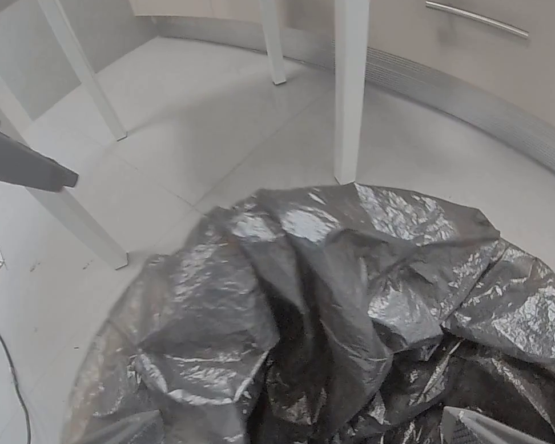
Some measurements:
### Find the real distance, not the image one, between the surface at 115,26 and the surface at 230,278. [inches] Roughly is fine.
45

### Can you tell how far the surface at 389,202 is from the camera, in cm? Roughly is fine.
10

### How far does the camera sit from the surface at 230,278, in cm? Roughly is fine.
9

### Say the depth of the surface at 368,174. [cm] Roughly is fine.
46

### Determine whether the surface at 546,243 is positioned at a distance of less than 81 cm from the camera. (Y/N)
Y

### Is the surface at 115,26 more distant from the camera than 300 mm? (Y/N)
Y

